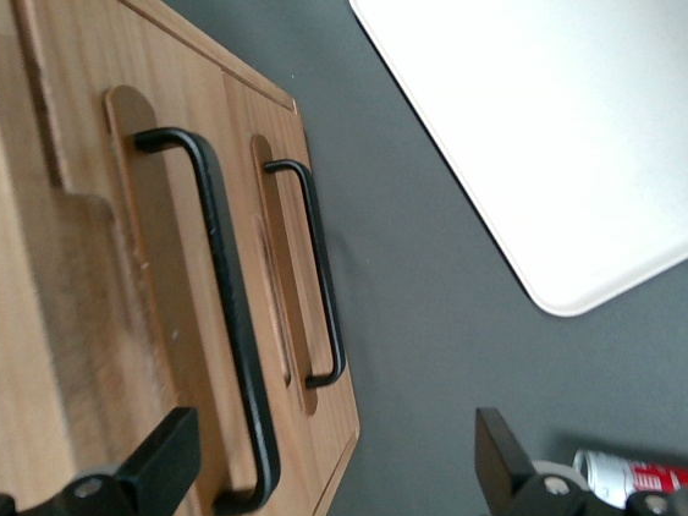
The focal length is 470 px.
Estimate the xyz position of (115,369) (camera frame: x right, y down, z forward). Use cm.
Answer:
(-8.1, 4.0, 16.9)

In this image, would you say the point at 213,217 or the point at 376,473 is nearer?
the point at 213,217

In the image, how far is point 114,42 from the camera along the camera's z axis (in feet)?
0.639

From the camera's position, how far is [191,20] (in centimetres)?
48.9

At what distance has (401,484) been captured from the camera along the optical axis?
0.489 meters

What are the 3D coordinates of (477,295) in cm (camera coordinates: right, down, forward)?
(12.9, 3.6, 45.1)

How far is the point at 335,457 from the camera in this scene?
395 millimetres

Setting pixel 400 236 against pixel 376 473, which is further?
pixel 376 473

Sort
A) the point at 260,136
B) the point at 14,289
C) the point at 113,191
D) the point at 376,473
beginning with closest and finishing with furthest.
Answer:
the point at 14,289, the point at 113,191, the point at 260,136, the point at 376,473

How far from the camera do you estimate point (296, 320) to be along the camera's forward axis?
13.53 inches

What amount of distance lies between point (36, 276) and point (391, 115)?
36.7 cm

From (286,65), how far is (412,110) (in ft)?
0.443

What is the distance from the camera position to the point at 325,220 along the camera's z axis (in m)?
0.480

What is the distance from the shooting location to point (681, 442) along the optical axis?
41.9 centimetres

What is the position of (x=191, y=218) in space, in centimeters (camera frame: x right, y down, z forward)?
(-7.2, -1.9, 22.5)

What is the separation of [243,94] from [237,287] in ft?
0.573

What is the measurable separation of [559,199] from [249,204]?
0.284 metres

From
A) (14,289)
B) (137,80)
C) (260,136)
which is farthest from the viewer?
(260,136)

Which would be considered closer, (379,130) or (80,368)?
(80,368)

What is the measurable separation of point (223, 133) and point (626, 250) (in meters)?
0.359

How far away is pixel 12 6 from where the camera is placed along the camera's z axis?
0.153 m

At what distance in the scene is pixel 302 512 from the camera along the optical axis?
30.8cm

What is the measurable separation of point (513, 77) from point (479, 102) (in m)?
0.036
